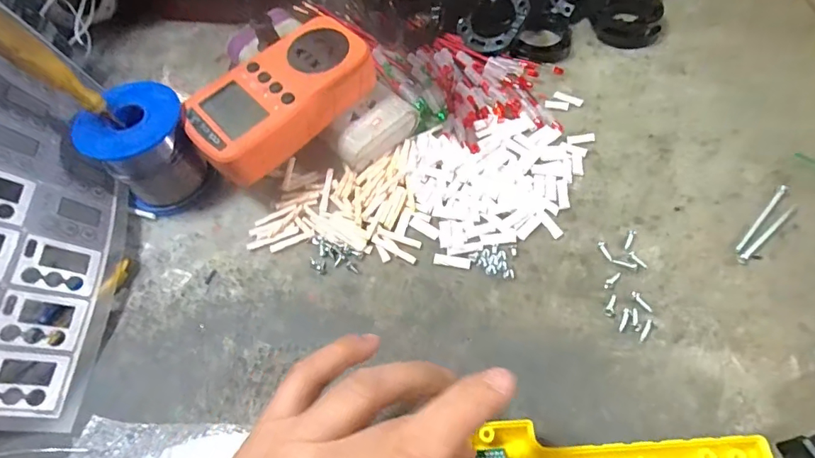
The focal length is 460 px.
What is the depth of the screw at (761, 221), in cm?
29.4
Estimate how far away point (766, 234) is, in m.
0.287
